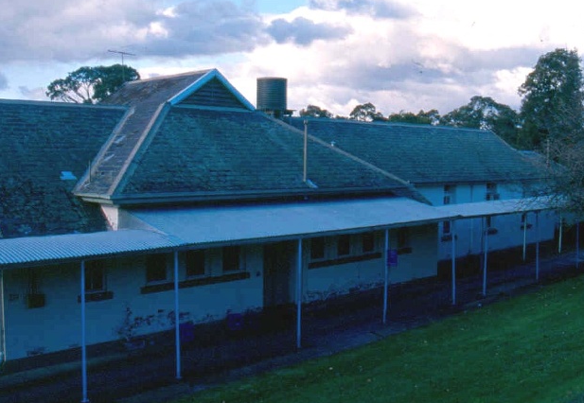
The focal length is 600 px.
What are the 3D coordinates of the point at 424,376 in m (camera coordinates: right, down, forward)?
(2.44, 3.23, 10.98)

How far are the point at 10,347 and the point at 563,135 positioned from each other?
1574 centimetres

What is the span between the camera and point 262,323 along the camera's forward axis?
51.7 feet

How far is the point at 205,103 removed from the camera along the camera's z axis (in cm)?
1965

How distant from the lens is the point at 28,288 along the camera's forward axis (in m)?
12.6

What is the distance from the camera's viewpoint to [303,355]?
13067 millimetres

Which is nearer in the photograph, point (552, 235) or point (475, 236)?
point (475, 236)

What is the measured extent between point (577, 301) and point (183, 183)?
11178mm

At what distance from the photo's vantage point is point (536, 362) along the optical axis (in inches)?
440

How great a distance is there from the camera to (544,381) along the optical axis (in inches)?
395

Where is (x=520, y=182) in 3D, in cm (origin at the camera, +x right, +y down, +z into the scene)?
(1128, -96, 2905)

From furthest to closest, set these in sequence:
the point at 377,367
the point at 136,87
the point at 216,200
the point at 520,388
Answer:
the point at 136,87, the point at 216,200, the point at 377,367, the point at 520,388

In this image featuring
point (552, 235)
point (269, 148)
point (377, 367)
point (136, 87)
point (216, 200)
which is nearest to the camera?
point (377, 367)

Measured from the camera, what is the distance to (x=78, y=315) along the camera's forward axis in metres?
13.2

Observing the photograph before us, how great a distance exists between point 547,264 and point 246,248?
46.1ft

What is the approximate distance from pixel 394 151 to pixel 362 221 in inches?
444

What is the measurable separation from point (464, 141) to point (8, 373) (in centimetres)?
2437

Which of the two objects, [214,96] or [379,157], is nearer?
[214,96]

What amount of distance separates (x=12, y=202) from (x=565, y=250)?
77.6 feet

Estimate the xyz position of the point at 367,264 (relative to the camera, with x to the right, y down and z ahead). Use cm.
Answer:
(241, 200, 1896)

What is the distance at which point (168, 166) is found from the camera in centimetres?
1579

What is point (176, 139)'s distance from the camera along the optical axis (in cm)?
1718

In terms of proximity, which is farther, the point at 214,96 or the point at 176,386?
the point at 214,96
